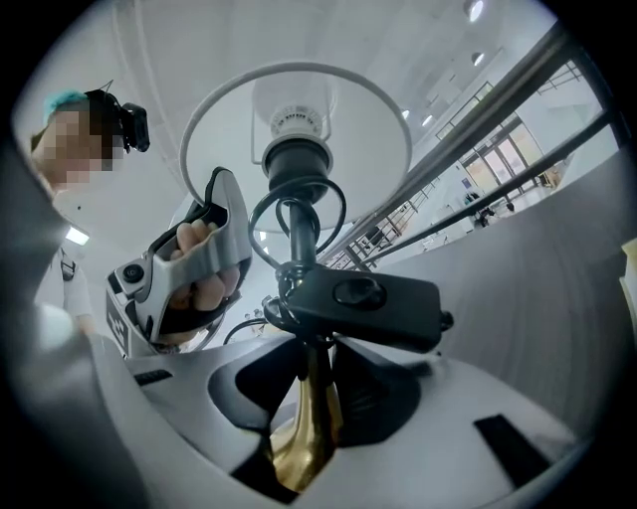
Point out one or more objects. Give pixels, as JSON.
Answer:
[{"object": "black switch", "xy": [363, 299]}, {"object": "brass stem", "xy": [310, 428]}]

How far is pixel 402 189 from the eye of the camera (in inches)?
20.99
